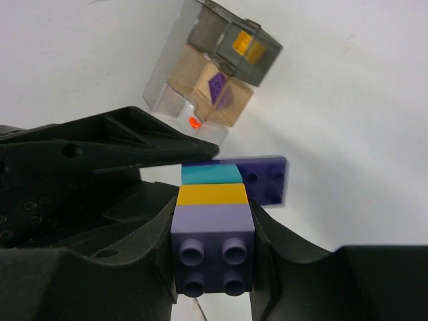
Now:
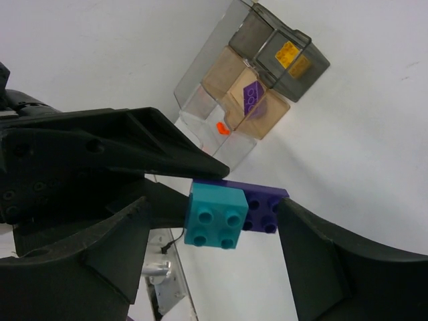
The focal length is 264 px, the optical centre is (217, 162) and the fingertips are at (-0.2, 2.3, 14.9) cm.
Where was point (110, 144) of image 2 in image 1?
[89, 146]
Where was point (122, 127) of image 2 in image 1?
[101, 130]
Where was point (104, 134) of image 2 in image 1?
[82, 139]
